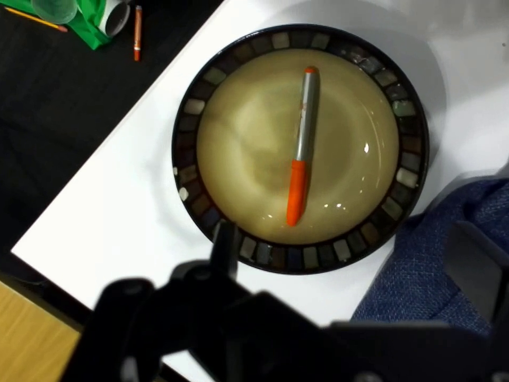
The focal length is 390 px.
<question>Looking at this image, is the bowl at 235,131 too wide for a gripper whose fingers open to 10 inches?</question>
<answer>No</answer>
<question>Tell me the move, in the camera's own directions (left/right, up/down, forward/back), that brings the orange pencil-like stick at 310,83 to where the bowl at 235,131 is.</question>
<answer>Left 2.5 inches, down 1.5 inches and forward 0.6 inches</answer>
